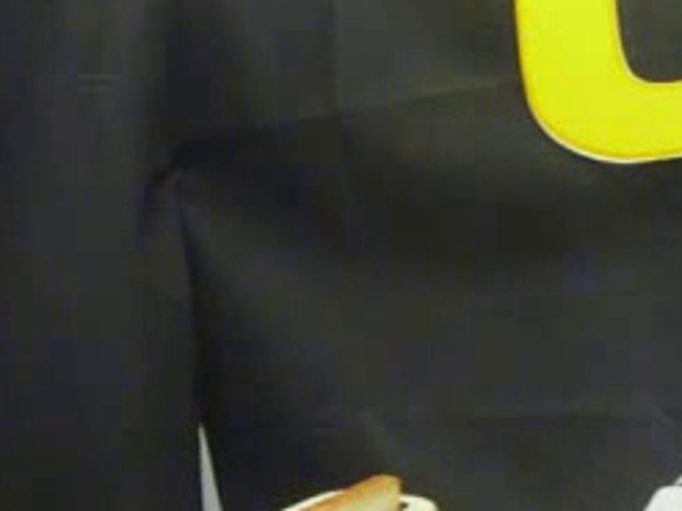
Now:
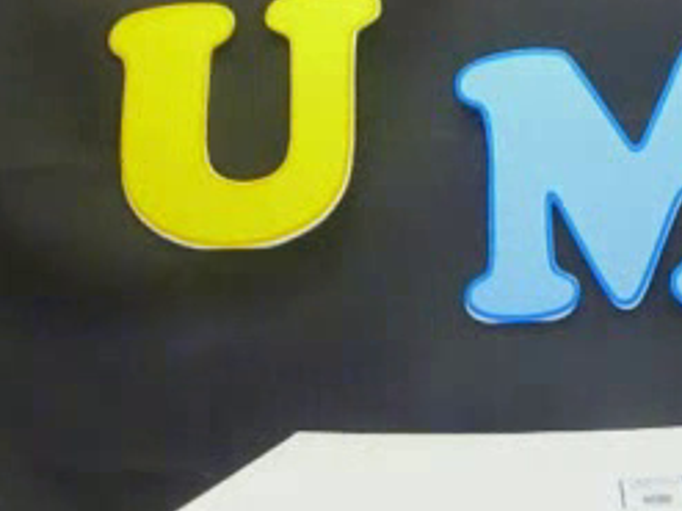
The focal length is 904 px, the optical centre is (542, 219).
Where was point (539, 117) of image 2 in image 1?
out of view
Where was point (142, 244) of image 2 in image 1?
[559, 167]
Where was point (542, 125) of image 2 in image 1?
out of view
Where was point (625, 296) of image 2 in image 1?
out of view
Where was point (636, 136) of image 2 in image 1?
out of view
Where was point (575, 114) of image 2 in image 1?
out of view
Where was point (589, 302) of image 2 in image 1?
out of view
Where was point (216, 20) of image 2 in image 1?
out of view
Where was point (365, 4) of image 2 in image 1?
out of view
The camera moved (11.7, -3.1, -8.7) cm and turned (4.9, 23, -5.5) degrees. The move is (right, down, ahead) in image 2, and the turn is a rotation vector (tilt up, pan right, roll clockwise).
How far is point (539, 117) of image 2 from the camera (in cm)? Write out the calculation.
Match in image 1: out of view, so can't triangulate
Depth by eye ≈ 91.0 cm
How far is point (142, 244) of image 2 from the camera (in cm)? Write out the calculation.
Match in image 1: (559, 167)
Lens distortion: too large to triangulate
Depth by eye ≈ 91.2 cm
